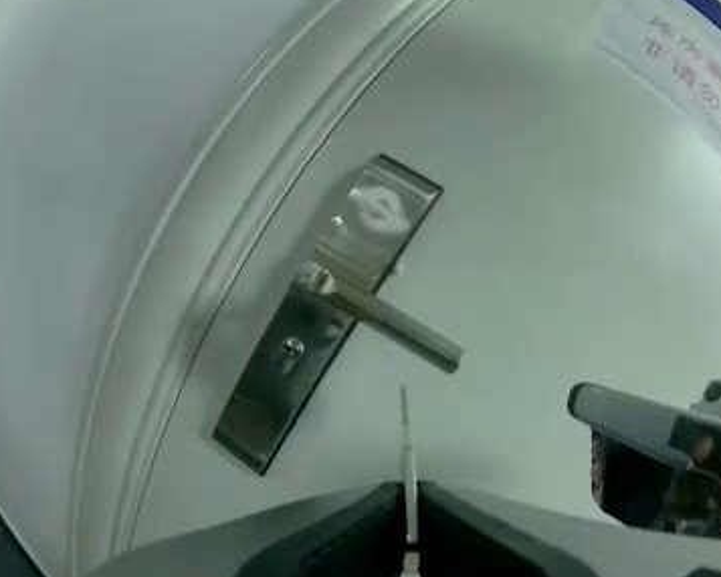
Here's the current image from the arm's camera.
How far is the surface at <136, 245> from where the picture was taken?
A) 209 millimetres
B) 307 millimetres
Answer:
B
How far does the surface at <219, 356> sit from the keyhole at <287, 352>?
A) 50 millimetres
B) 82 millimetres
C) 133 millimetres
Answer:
B
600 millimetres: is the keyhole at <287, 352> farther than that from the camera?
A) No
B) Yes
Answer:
A
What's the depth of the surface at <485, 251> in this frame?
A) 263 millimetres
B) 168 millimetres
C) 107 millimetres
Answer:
A
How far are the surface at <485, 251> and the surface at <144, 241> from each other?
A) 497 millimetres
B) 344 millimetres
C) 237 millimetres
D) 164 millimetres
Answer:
B
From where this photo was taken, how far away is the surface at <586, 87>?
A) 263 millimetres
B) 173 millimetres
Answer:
A
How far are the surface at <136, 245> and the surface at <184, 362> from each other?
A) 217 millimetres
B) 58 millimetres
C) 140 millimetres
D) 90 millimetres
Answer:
C
